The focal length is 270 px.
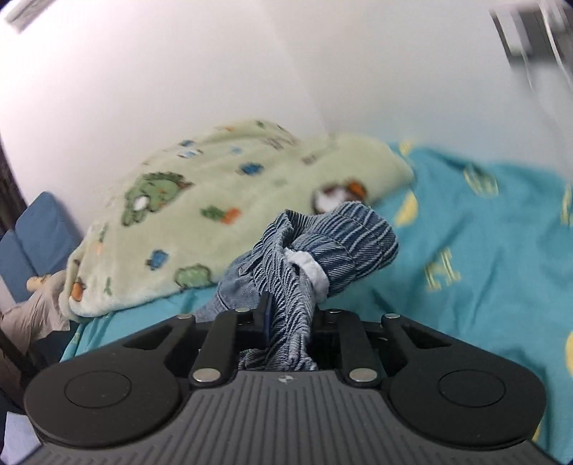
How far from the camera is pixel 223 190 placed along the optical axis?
20.30 inches

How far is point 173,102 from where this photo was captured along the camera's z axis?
2.965 feet

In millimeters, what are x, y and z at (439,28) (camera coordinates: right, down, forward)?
(257, -349, 295)

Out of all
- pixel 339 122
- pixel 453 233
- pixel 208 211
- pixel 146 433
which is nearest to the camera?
pixel 146 433

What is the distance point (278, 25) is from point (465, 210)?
0.993 m

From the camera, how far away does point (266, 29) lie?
87.2 centimetres

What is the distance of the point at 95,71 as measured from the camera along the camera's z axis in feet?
2.484

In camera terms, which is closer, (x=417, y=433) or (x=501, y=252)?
(x=417, y=433)

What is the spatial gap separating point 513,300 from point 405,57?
1.643ft

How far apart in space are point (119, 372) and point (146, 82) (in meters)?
1.153

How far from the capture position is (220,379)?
0.181 feet

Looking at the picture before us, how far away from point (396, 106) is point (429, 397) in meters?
0.662

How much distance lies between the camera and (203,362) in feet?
0.200

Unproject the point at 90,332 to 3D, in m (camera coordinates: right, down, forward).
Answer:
(-0.449, 0.225, 0.454)

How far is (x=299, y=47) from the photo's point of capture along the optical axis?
2.665ft

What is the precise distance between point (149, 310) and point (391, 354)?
0.463 meters

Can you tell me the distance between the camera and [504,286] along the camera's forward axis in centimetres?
16.7

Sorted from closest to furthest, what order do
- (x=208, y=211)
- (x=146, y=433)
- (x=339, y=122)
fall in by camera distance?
(x=146, y=433), (x=208, y=211), (x=339, y=122)

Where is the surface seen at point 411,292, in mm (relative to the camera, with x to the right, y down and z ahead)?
(112, 53, 221)

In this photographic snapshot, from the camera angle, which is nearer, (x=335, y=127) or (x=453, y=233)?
(x=453, y=233)

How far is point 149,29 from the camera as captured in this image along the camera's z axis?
75.9 cm

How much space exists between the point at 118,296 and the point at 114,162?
2.389ft

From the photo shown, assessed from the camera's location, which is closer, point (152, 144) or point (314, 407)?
point (314, 407)
